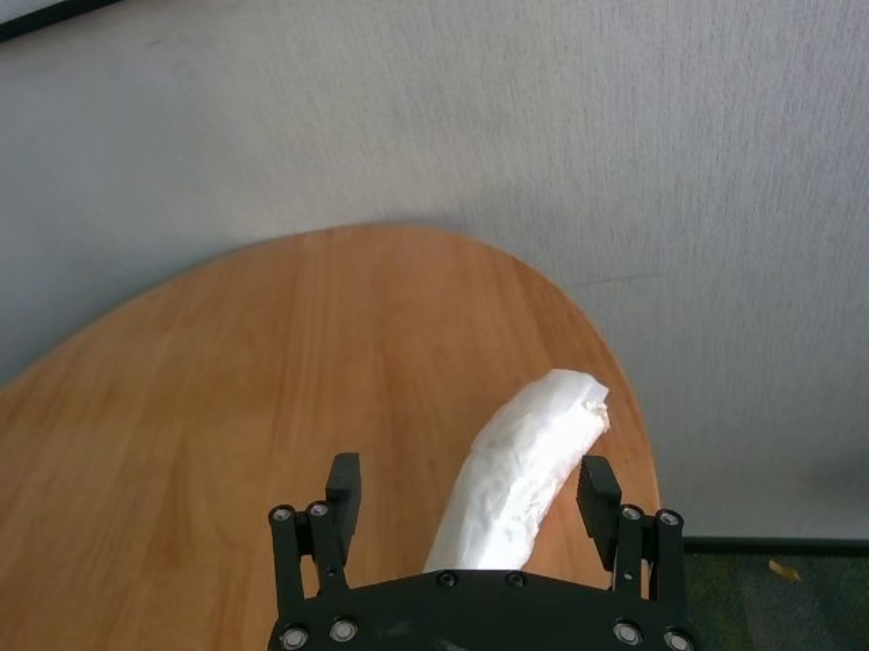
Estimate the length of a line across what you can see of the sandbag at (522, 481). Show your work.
Physical size ≈ 4.7 cm
Edge pixels: (470, 449), (553, 500)
Size in pixels = √((553 − 470)² + (500 − 449)²) = 97 px
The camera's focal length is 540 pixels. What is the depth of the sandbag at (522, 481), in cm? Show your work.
Distance = focal length × physical size / size in pixels = 540 × 4.7 / 97 = 26.2 cm
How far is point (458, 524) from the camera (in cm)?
21.6
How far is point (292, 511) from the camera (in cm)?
13.9
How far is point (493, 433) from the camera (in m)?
0.264
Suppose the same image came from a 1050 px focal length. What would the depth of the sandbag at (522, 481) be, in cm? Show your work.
Distance = focal length × physical size / size in pixels = 1050 × 4.7 / 97 = 50.9 cm
